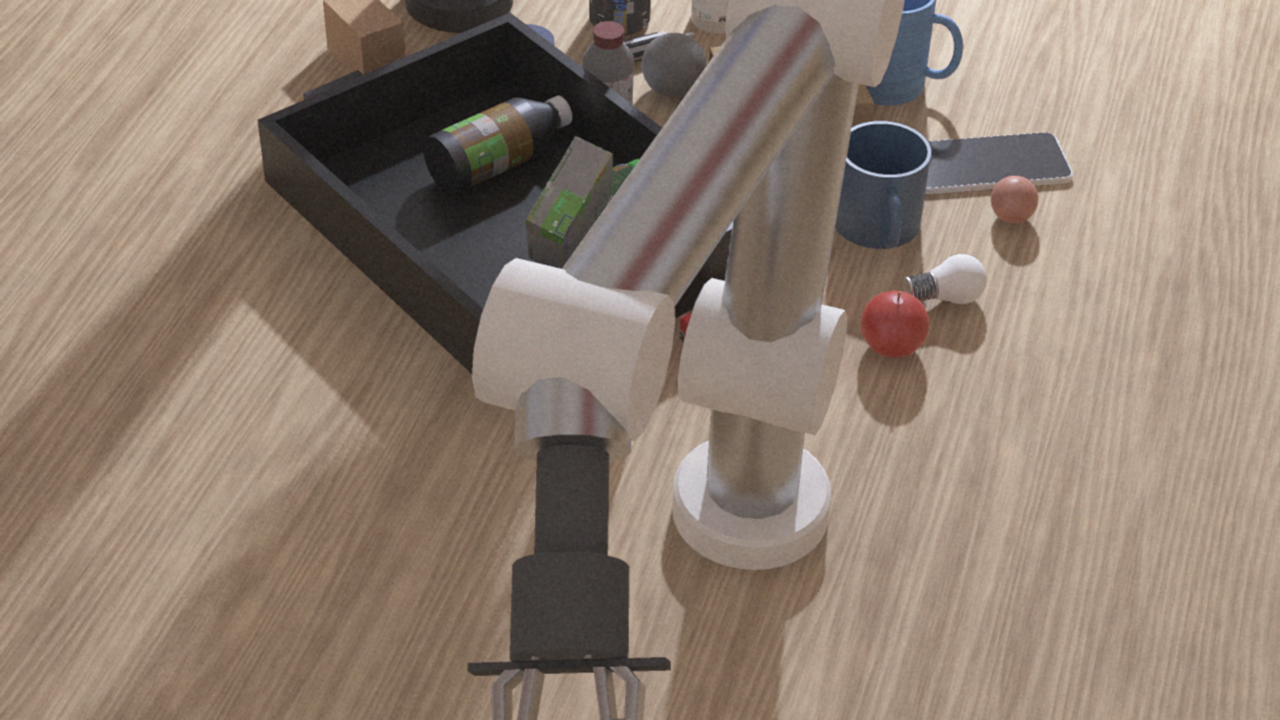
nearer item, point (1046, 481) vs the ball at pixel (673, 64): point (1046, 481)
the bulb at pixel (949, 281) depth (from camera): 1.95 metres
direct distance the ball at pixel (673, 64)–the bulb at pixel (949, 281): 0.40 metres
